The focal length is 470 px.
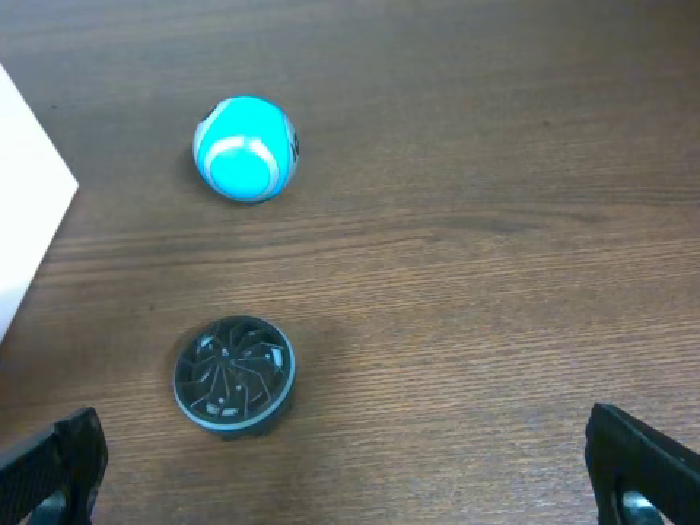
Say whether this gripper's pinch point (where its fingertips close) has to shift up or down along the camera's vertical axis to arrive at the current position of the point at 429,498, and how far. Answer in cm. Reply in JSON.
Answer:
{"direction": "down", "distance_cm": 6.1}

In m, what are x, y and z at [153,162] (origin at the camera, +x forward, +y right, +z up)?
(0.322, -0.136, 0.069)

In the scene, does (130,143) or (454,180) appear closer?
(454,180)

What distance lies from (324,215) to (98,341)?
14.2 cm

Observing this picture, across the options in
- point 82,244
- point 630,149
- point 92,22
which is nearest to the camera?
point 82,244

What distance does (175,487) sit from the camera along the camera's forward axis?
195 millimetres

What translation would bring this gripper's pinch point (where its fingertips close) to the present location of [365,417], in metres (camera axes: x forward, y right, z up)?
(0.117, 0.010, -0.035)

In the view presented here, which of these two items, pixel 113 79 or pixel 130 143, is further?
pixel 113 79

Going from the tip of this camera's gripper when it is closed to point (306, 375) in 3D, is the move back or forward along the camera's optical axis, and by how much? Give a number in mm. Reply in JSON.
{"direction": "forward", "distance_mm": 130}

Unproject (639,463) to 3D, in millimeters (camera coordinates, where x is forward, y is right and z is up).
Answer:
(78, 47, -33)

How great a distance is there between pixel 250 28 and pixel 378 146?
0.208m

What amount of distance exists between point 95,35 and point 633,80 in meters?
0.470

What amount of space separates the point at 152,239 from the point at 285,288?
0.091 m

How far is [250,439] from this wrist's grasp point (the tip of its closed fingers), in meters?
0.127

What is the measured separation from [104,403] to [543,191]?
0.270 meters

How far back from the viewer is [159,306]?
250mm

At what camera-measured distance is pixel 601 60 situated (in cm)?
38.3

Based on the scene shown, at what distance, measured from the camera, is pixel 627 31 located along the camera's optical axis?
1.342 ft

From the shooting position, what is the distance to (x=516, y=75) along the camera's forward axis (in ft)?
1.227

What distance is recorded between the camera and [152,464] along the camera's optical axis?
20.1cm

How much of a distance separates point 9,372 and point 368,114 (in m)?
0.273

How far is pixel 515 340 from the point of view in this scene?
0.767 ft

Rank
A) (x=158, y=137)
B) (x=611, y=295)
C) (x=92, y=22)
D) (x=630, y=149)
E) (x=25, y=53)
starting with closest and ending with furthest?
(x=611, y=295), (x=630, y=149), (x=158, y=137), (x=25, y=53), (x=92, y=22)

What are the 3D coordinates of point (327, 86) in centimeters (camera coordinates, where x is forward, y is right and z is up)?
(37.1, -1.8, 13.8)

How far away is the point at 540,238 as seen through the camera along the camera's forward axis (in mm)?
273

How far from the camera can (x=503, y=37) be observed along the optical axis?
1.342 ft
